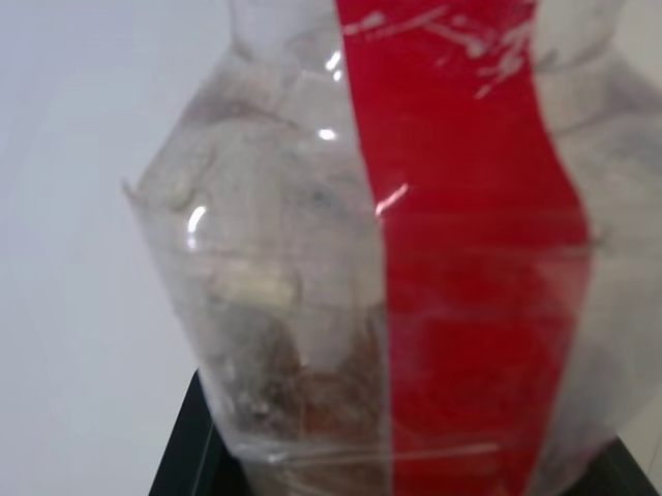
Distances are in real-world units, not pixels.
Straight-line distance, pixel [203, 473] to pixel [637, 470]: 69 mm.
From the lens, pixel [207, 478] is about 59 mm away.
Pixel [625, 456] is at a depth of 67 mm.
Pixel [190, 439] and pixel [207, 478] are 7 mm apart.
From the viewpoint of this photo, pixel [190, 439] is 63 mm away.
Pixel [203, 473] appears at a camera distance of 59 mm.
